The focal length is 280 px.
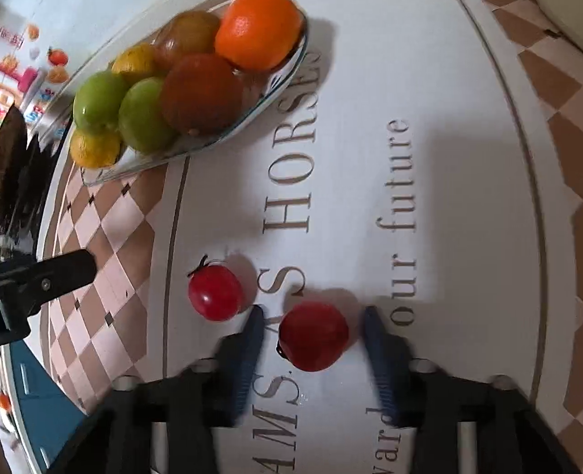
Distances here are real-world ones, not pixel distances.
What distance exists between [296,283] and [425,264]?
0.066 metres

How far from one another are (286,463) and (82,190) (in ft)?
1.198

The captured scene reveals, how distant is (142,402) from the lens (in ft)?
0.208

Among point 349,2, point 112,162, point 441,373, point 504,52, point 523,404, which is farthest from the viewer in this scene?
point 112,162

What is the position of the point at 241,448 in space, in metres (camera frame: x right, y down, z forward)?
(-0.034, 0.130, 0.134)

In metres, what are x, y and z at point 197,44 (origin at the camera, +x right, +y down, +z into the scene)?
(-0.075, -0.146, 0.167)

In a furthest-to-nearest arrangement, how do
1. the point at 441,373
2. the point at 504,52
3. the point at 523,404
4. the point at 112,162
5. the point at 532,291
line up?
the point at 112,162, the point at 504,52, the point at 532,291, the point at 441,373, the point at 523,404

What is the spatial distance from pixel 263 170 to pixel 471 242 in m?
0.123

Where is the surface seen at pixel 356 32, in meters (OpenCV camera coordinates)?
(0.046, -0.156, 0.167)

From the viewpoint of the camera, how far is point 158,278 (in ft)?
0.610

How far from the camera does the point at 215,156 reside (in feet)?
0.614

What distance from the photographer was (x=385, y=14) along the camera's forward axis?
0.527ft

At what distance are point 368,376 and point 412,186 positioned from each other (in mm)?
97

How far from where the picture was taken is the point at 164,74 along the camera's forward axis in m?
0.192

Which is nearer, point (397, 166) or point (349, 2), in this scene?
point (397, 166)

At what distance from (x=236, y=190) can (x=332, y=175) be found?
62 millimetres

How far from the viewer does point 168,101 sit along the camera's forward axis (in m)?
0.146

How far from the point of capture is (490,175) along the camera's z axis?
113mm

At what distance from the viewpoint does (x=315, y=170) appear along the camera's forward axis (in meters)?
0.153

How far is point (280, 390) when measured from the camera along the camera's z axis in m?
0.134

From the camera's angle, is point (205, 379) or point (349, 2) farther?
point (349, 2)

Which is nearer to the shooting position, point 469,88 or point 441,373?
point 441,373

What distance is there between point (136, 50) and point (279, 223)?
0.214 m
